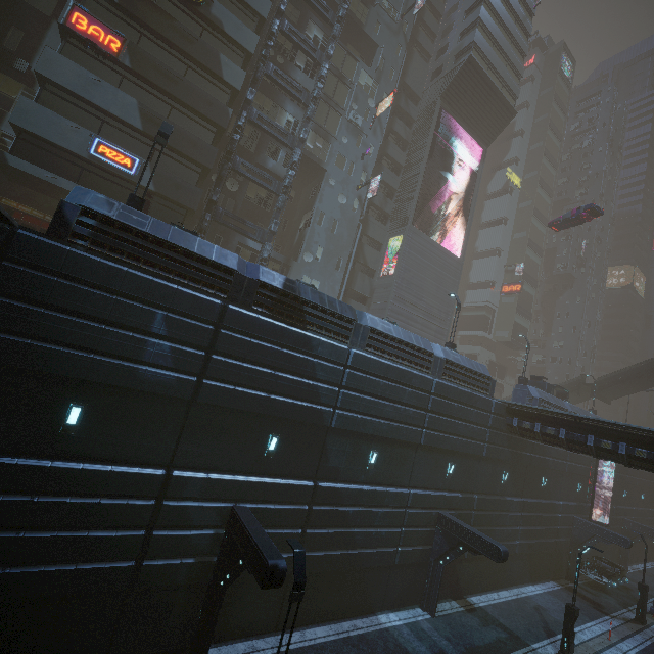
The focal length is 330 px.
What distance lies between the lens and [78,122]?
1755cm

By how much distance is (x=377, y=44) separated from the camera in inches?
1270

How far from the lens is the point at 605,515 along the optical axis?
104 feet

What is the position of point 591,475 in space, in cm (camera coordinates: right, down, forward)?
(2364, 1331, 2927)

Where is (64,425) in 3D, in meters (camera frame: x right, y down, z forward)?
(-7.70, 2.90, 9.61)

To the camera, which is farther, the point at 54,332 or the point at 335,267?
the point at 335,267

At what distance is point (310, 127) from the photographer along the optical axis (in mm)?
25750

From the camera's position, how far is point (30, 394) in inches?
362

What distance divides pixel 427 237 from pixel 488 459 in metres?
22.0

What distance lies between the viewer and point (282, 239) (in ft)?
104

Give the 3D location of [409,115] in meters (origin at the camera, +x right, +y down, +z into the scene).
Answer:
(9.27, -23.78, 36.84)

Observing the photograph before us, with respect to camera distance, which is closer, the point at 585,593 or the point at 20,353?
the point at 20,353

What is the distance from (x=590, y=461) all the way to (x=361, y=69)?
4179 cm

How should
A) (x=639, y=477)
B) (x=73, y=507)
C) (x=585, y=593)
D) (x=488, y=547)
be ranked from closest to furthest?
(x=73, y=507)
(x=488, y=547)
(x=585, y=593)
(x=639, y=477)

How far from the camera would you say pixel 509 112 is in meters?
37.3

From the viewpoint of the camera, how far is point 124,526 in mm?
10289

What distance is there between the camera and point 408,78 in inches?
1441

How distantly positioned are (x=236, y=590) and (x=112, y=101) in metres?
24.6

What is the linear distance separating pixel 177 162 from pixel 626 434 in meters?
29.2

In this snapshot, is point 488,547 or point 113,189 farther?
point 113,189

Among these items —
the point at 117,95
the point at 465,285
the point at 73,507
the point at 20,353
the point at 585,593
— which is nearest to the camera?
the point at 20,353

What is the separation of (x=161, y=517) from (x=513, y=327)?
186ft

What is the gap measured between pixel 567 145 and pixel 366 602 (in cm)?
9484
